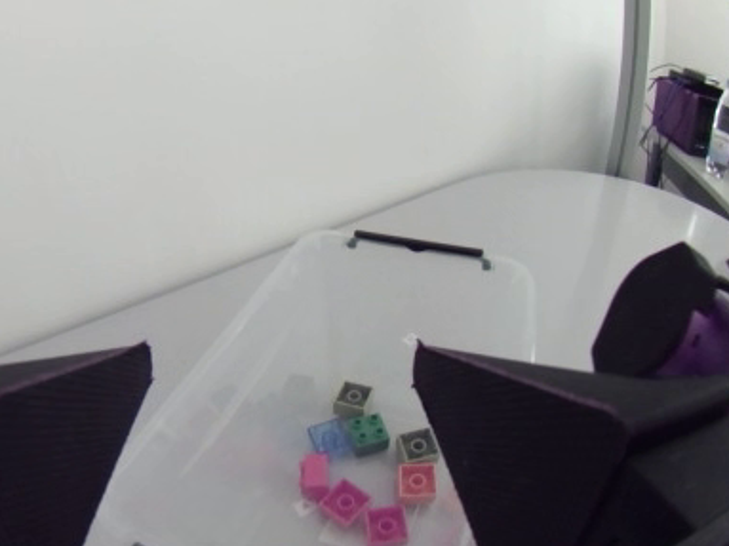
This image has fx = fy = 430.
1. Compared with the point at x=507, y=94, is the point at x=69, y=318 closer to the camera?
yes
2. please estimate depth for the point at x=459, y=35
The camera is 70.1 centimetres from the point at x=459, y=35.
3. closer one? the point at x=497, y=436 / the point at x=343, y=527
The point at x=497, y=436 is closer.
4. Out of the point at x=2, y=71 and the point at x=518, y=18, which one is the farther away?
The point at x=518, y=18, I'd say.
